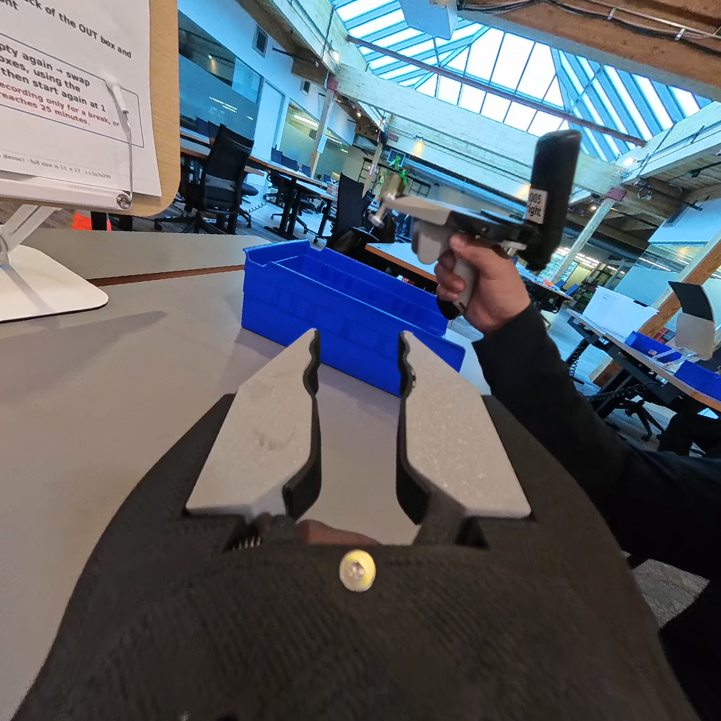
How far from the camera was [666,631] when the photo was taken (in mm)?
288

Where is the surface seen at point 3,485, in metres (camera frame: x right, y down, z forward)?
(-0.198, 0.069, 0.168)

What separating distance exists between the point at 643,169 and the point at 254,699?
7263mm

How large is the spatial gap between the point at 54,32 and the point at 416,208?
0.295m

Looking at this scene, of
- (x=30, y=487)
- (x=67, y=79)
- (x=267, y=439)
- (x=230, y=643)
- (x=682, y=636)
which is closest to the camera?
(x=230, y=643)

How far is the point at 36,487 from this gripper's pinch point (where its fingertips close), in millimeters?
205

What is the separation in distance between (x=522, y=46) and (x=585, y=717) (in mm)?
7126

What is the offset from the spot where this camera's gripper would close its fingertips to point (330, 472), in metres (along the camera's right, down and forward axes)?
(-0.025, 0.110, 0.104)

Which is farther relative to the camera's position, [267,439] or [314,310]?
[314,310]

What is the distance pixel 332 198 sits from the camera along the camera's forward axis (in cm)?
437.3

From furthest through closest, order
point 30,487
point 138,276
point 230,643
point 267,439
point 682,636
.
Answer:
1. point 138,276
2. point 682,636
3. point 30,487
4. point 267,439
5. point 230,643

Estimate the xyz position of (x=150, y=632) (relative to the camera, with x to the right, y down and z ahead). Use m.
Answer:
(-0.030, 0.039, 0.043)

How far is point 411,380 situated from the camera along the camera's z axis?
100 mm

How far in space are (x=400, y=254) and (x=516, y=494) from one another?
1.982 meters

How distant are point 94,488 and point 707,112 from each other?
21.672 feet

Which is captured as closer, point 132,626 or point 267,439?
point 132,626

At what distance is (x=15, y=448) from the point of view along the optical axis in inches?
7.27

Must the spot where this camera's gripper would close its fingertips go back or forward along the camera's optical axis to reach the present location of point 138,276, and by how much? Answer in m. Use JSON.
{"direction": "forward", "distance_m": 0.263}

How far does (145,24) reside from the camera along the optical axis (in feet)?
0.842

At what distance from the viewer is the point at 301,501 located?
0.073 metres

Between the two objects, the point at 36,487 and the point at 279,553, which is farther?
the point at 36,487

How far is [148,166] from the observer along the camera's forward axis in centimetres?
29.2

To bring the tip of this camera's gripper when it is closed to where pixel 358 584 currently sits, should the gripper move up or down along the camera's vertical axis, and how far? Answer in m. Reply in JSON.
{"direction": "down", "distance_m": 0.054}

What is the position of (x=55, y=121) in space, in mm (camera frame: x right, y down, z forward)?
(-228, -178, 226)

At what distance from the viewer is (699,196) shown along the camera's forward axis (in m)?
4.838

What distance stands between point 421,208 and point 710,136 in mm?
6006

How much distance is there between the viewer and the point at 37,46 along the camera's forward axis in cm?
20.8
